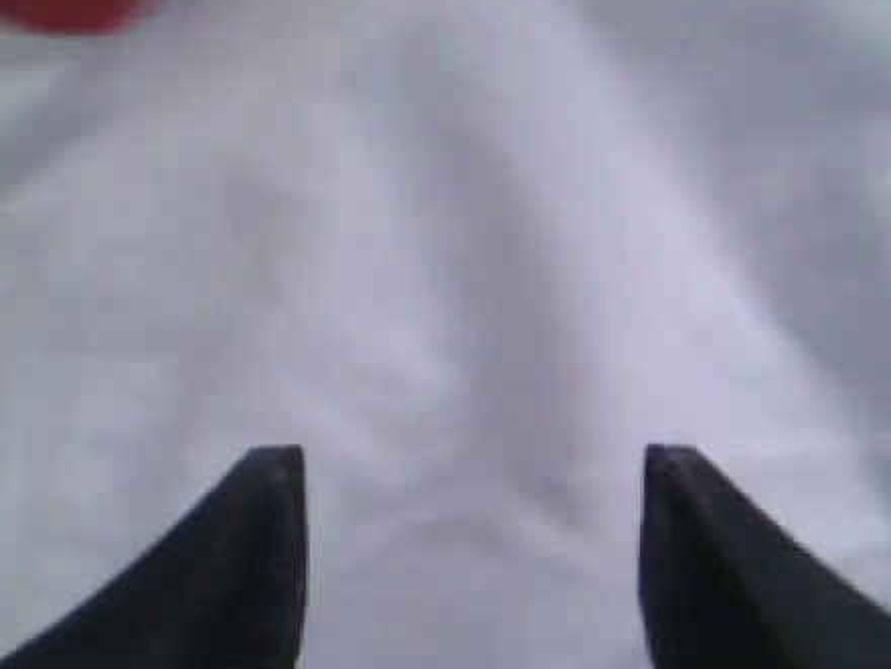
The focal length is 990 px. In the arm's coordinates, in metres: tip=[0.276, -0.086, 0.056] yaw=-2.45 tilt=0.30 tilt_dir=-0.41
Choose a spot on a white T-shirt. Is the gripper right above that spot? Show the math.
White T-shirt: pixel (543, 144)
Where the gripper would land: (527, 387)
Offset right in the picture ~ 0.003 m
Offset up in the picture ~ 0.046 m
Picture right, in the arm's axes = (cos(yaw), sin(yaw)) = (cos(-2.45), sin(-2.45)) = (-0.770, -0.638)
Picture up, in the arm's axes = (-sin(yaw), cos(yaw)) = (0.638, -0.770)
Move = offset right * picture right + offset up * picture up = 0.003 * (-0.770, -0.638) + 0.046 * (0.638, -0.770) = (0.027, -0.037) m
New position = tip + move = (0.276, -0.086) + (0.027, -0.037) = (0.303, -0.123) m
Distance to move = sqrt(0.027**2 + (-0.037)**2) = 0.046 m
Lined up (within 0.02 m)? 0.046 >= 0.02, so no
